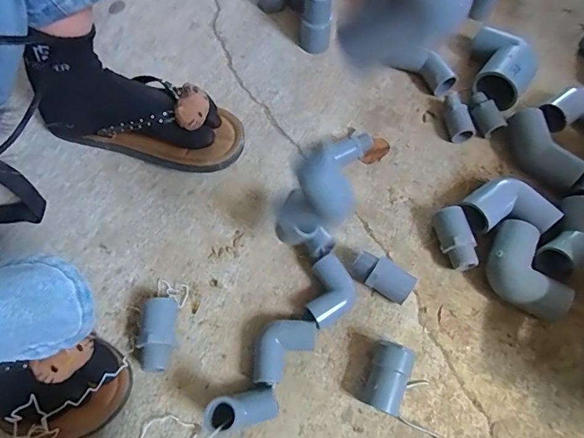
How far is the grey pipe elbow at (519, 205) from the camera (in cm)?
46.8
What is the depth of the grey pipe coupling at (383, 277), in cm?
44.1
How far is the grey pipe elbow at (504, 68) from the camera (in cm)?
55.1
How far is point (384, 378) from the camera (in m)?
0.374
